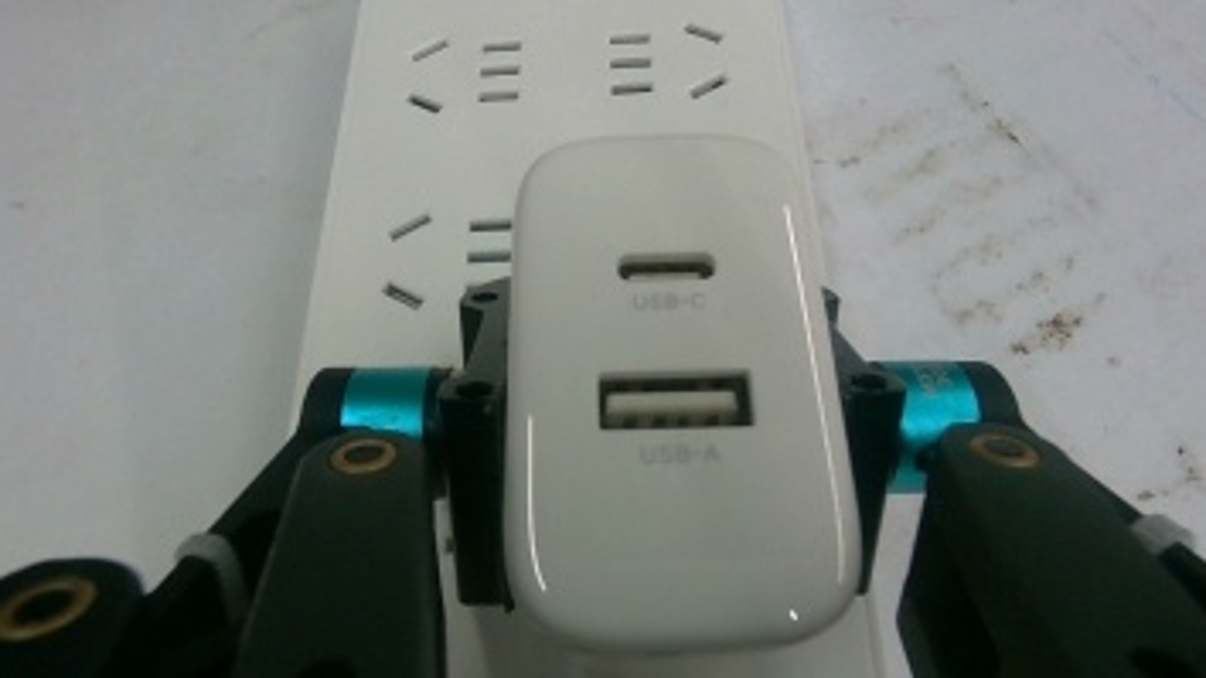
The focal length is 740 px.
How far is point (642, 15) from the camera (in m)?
0.147
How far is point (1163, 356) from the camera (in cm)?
14.1
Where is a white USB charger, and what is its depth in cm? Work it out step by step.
Position in the image: (676, 413)
Opposite edges: (509, 393), (836, 393)
Size in the image = 836 − 509 = 327 px
Real size ≈ 3.5 cm
Depth = focal length × real size ÷ size in the image = 740 × 3.5 ÷ 327 = 7.9 cm
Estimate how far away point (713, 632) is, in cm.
6.8
